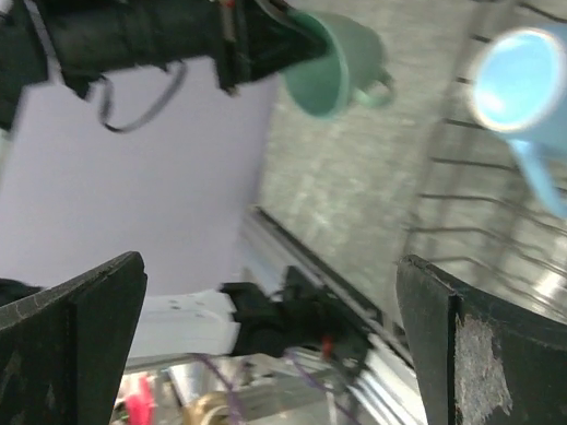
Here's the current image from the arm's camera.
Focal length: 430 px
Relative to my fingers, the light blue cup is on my right.
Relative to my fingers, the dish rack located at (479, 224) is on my right.
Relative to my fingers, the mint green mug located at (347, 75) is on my right.
